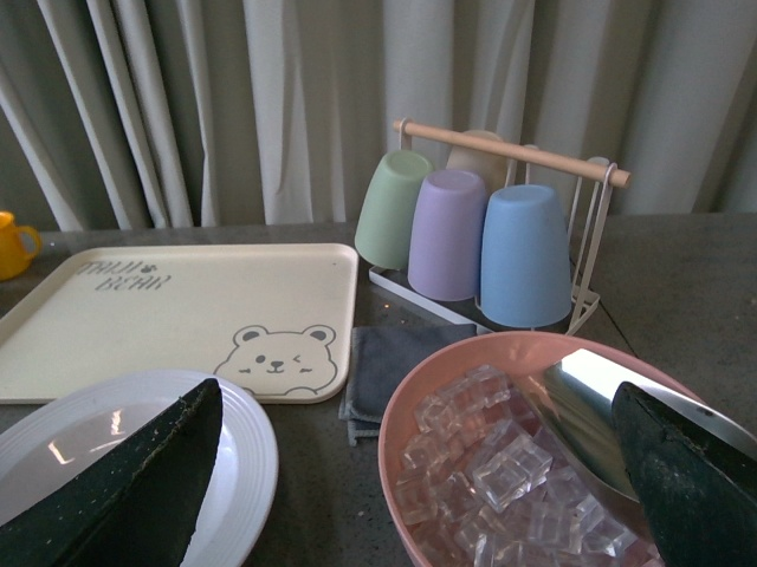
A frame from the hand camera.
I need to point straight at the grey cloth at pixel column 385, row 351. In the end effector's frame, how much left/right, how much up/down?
left 0.1 inches, down 7.8 inches
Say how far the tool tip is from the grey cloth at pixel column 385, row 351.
13.2 inches
